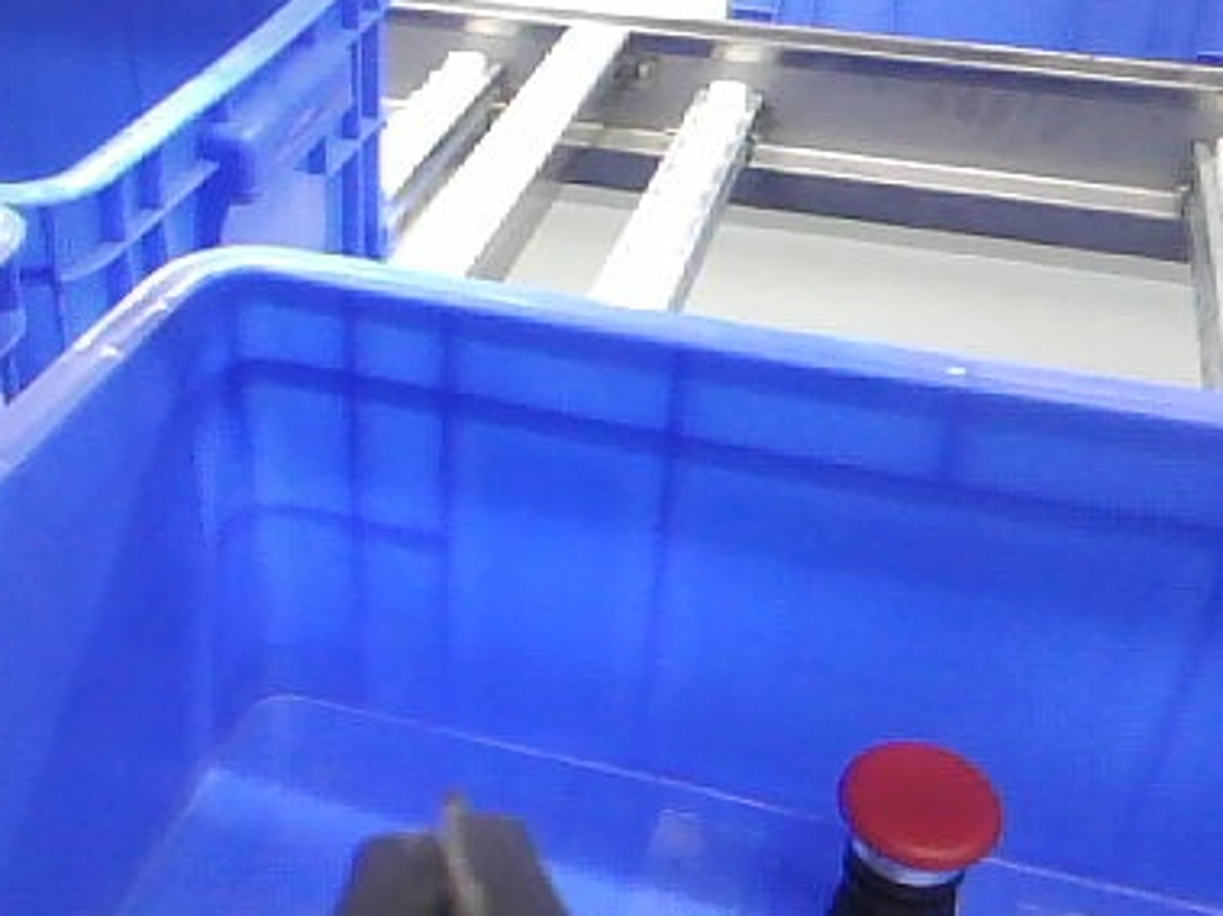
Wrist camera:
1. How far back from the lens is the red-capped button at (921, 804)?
37.5 cm.
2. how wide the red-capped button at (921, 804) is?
3.6 cm.
